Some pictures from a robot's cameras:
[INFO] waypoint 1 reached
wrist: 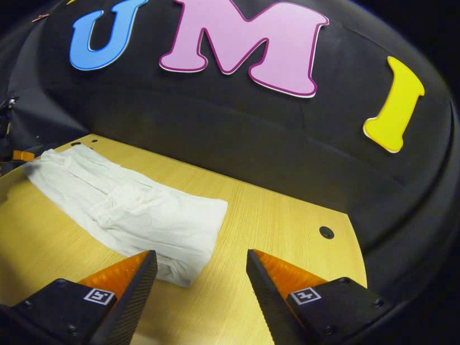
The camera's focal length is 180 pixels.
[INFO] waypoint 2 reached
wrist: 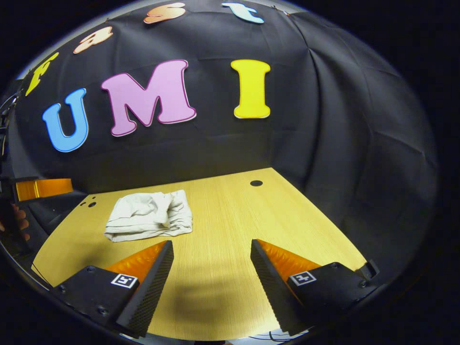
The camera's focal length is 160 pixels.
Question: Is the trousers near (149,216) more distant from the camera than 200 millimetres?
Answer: yes

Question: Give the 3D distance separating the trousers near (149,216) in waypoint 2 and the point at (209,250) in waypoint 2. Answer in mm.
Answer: 243 millimetres

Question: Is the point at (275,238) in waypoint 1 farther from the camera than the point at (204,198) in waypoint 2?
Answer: no

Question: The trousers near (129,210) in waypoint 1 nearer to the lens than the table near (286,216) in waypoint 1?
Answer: yes

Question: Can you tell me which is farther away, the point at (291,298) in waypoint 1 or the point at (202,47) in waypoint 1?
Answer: the point at (202,47) in waypoint 1

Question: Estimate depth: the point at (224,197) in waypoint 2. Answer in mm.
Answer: 573 millimetres

